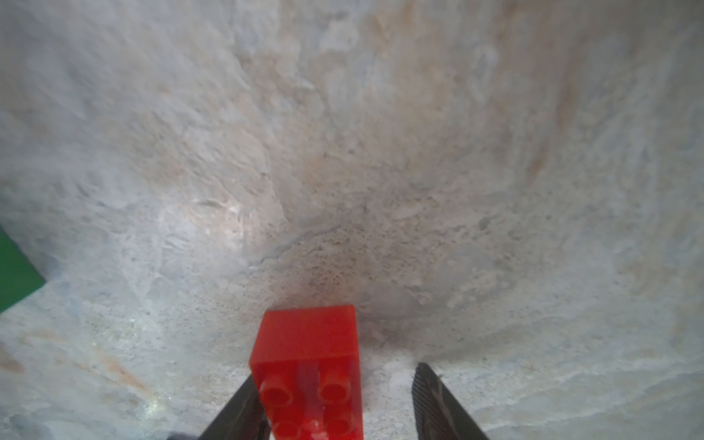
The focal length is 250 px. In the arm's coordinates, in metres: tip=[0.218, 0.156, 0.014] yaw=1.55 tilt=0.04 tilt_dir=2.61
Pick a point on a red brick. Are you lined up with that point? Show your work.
Red brick: at (308, 366)
Spot straight below the gripper: (343, 373)
Gap right in the image: about -0.010 m
Gap up in the image: about 0.021 m
Image right, in the arm's axes = (cos(yaw), sin(yaw)) = (cos(1.55), sin(1.55)) = (0.021, 1.000)
Image up, in the arm's axes = (-sin(yaw), cos(yaw)) = (-1.000, 0.021)
Move = gap right * image right + gap up * image up = -0.010 * (0.021, 1.000) + 0.021 * (-1.000, 0.021) = (-0.021, -0.010) m
Target = tip + move = (0.218, 0.156) + (-0.021, -0.010) = (0.197, 0.146) m
Distance to move = sqrt((-0.021)^2 + (-0.010)^2) = 0.023 m
Lined up (within 0.02 m)? 0.023 >= 0.02, so no
